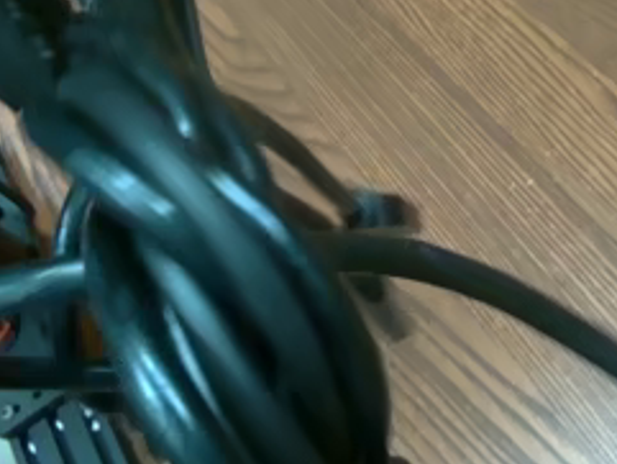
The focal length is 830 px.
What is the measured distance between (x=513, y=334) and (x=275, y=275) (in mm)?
399

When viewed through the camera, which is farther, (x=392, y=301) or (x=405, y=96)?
(x=405, y=96)

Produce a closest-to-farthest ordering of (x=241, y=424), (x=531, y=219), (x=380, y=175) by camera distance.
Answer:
(x=241, y=424)
(x=531, y=219)
(x=380, y=175)

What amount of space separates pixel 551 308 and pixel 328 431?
1.267 feet

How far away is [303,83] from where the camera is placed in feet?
1.954

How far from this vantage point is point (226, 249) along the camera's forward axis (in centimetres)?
8.1

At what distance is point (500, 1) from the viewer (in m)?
0.578

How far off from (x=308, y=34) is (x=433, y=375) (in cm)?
28.3

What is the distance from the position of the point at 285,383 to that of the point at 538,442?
379 mm

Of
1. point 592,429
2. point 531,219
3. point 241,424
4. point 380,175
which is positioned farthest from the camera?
point 380,175

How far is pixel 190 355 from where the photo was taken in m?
0.080

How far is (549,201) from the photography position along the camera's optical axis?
491 millimetres

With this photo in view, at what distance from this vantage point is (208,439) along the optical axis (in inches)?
3.03

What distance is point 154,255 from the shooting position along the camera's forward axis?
3.24 inches

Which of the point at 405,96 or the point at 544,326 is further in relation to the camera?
the point at 405,96

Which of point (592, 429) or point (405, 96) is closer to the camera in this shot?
point (592, 429)

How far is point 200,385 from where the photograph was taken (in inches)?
3.12

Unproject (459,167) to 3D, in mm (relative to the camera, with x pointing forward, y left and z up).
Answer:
(522, -96, 41)

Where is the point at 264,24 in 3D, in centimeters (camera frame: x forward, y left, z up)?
(63.8, 3.3, 16.0)

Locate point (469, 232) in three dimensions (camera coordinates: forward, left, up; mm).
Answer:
(497, -97, 0)

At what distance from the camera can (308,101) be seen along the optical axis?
23.06 inches

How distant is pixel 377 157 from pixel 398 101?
1.83 inches

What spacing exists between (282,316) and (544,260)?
41.7 centimetres
